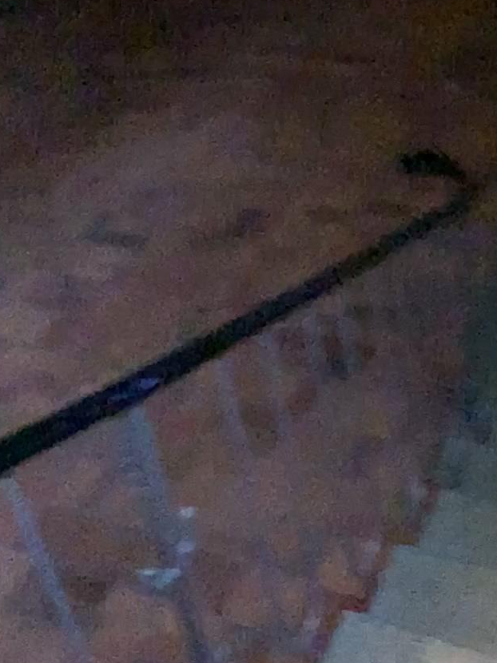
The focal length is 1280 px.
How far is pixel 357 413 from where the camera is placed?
4572 millimetres

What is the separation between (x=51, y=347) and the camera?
5088mm

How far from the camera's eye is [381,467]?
14.2 feet

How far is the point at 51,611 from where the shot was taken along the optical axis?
4176mm

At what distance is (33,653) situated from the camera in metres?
4.06

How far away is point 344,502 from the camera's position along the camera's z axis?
4.25 meters
